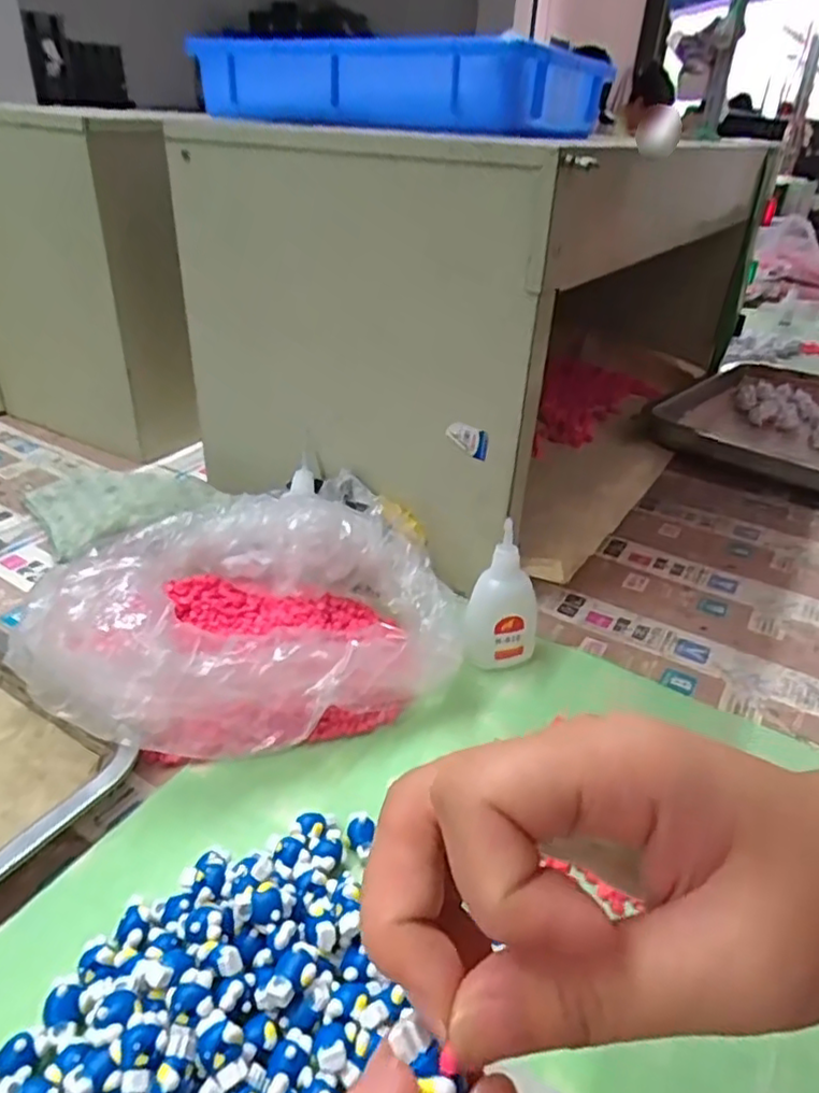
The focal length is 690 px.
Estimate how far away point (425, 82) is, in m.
0.623
